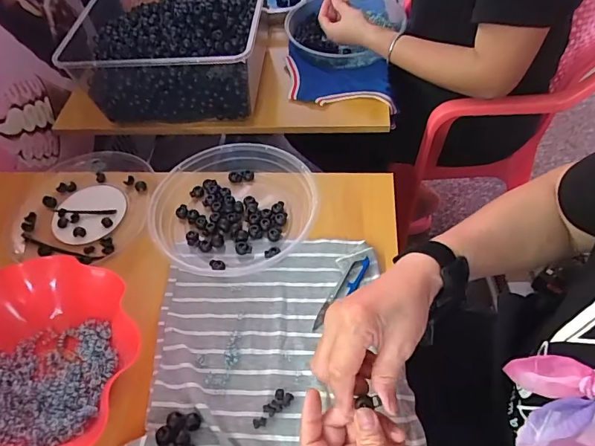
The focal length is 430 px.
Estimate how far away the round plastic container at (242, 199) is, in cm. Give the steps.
Edges: (148, 209), (318, 209)
Real span ~ 21.5 cm
Span in pixels = 318 - 148 = 170 px
Depth = focal length * real span / span in pixels = 430 * 21.5 / 170 = 54.4 cm
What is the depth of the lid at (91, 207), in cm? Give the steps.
Edges: (13, 225), (141, 225)
Real span ~ 17.5 cm
Span in pixels = 141 - 13 = 128 px
Depth = focal length * real span / span in pixels = 430 * 17.5 / 128 = 58.8 cm
